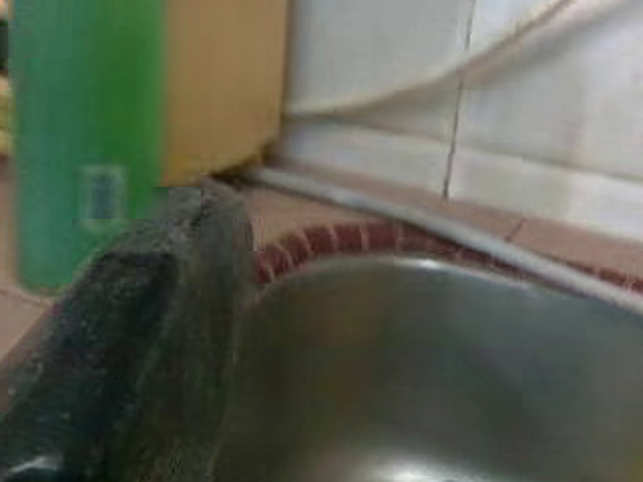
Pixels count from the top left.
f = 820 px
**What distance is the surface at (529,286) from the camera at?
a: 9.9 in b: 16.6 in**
b

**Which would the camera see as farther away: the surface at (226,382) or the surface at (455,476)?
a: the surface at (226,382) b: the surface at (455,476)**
b

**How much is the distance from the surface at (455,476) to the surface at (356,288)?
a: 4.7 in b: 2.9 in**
a

